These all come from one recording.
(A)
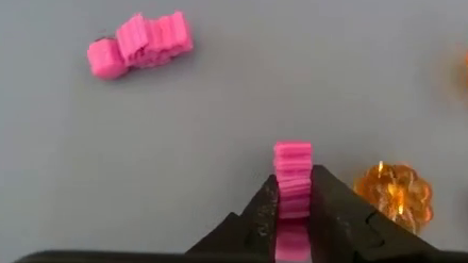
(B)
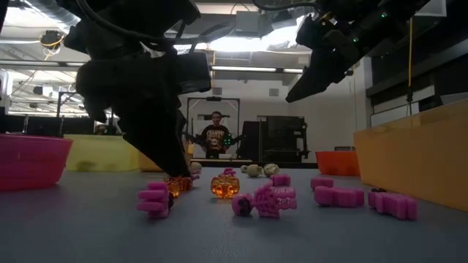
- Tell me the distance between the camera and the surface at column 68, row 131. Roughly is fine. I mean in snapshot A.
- The depth is 12 centimeters.
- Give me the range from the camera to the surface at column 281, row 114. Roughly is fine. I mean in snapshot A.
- About 11 centimeters.
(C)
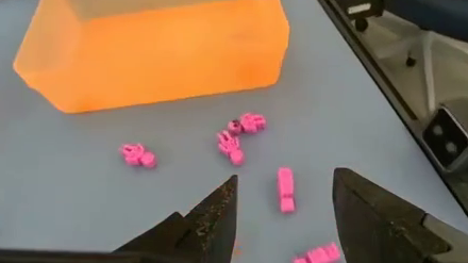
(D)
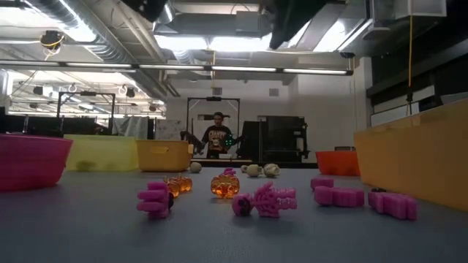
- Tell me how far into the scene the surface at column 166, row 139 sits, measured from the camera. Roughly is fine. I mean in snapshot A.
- It's about 12 centimeters away.
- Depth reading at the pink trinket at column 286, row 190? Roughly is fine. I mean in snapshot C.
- 27 centimeters from the camera.
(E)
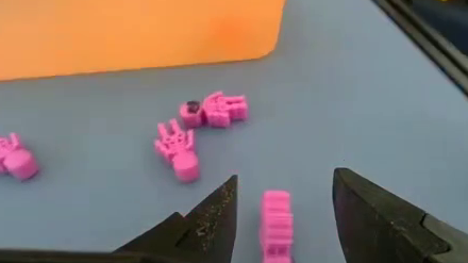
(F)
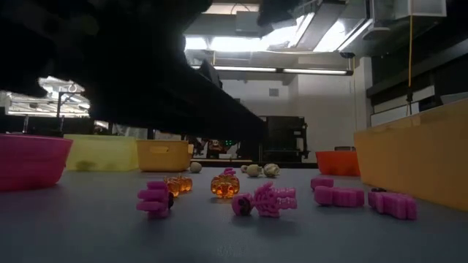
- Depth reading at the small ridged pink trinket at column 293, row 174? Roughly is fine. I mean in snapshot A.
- Around 10 centimeters.
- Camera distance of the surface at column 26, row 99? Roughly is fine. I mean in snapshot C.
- I'd say 38 centimeters.
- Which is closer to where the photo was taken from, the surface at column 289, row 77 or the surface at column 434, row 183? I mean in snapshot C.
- The surface at column 434, row 183 sits closer.
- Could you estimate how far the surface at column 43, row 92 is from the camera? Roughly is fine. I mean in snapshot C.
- Roughly 33 centimeters from the viewpoint.
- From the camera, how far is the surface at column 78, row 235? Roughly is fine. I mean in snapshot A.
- Close to 11 centimeters.
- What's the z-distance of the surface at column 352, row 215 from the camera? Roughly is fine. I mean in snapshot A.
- 7 centimeters, roughly.
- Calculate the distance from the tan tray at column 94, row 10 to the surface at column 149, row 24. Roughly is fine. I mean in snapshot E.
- Roughly 3 centimeters.
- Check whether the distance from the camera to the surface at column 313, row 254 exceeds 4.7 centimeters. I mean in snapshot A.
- Yes.
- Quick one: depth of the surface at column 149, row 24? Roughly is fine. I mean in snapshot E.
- Roughly 19 centimeters from the viewpoint.
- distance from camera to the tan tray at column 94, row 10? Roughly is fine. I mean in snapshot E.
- Roughly 18 centimeters from the viewpoint.
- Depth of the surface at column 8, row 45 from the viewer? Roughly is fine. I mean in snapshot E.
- Depth: 20 centimeters.
